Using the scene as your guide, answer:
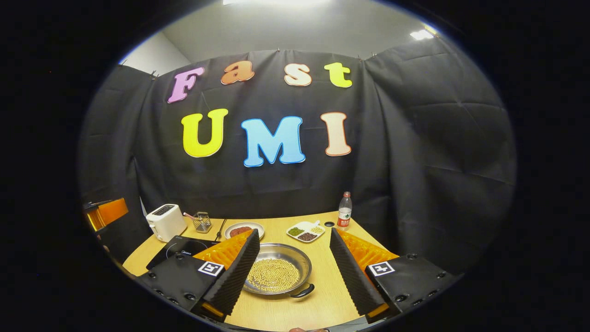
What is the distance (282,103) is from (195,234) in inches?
38.37

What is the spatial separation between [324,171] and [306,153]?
0.545ft

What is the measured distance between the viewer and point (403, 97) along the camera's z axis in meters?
0.64

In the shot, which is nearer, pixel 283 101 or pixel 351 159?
pixel 283 101

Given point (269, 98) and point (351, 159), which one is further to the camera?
point (351, 159)

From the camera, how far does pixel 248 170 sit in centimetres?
81.2

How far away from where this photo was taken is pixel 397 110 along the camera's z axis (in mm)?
705

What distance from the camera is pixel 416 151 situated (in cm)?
63.1

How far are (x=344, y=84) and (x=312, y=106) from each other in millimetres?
330

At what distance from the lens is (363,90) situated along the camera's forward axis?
0.83 meters

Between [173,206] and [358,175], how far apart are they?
1.14m

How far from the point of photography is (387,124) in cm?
79.4

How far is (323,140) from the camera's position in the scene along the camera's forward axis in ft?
2.79

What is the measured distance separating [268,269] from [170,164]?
90.2 centimetres

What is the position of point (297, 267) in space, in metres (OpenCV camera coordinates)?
(0.005, 0.390, 0.412)

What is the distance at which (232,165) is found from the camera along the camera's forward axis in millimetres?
794

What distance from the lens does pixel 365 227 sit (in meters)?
0.88

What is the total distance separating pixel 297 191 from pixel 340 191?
11.02 inches

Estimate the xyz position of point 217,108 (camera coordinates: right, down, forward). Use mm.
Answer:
(-476, -423, 729)

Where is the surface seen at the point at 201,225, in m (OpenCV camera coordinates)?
(-0.508, 0.340, 0.618)
